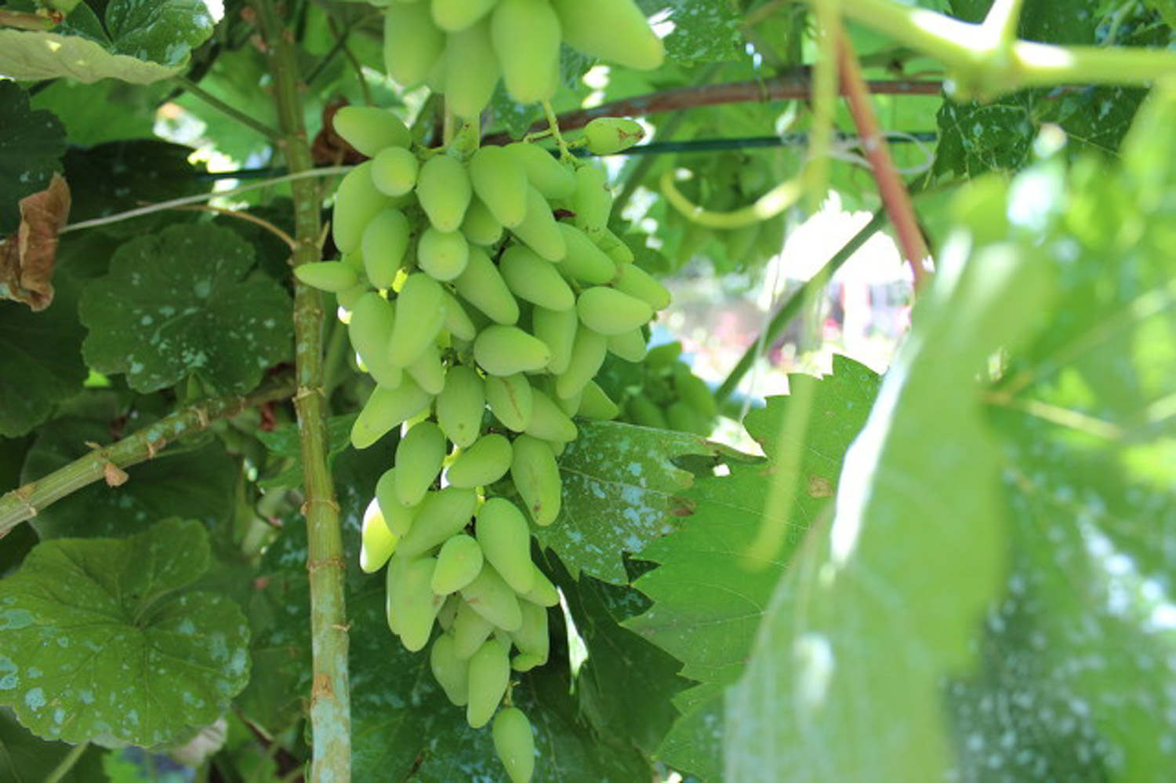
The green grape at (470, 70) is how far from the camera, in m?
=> Estimated at 0.43 meters.
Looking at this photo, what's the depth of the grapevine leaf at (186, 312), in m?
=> Somewhere near 0.70 meters.
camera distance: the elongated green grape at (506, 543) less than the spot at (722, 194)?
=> Yep
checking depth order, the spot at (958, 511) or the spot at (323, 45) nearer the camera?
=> The spot at (958, 511) is nearer.
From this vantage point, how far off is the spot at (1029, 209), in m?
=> Estimated at 0.36 meters.
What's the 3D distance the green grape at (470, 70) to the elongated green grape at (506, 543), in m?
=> I'd say 0.13 meters.
